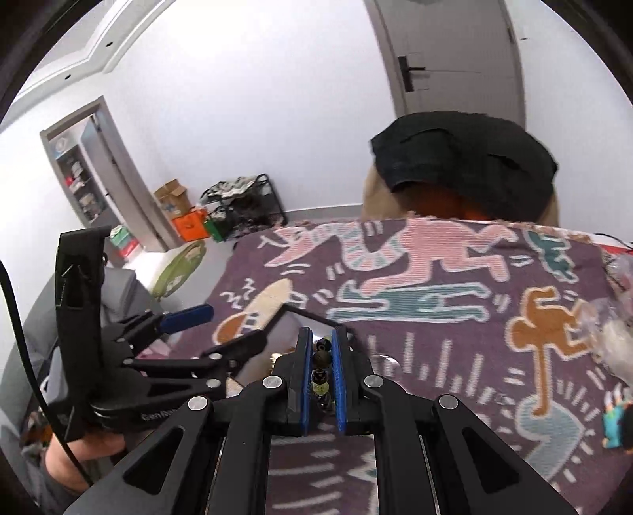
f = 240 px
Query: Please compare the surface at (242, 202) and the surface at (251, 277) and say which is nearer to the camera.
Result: The surface at (251, 277).
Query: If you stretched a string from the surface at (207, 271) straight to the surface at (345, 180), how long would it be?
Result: About 134 centimetres.
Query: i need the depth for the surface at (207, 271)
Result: About 191 centimetres.
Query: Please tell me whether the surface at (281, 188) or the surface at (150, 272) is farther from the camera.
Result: The surface at (150, 272).
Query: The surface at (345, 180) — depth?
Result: About 168 centimetres.
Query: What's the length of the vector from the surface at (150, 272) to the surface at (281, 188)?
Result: About 181 centimetres.
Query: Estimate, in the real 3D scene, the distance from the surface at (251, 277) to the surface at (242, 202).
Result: About 156 centimetres.
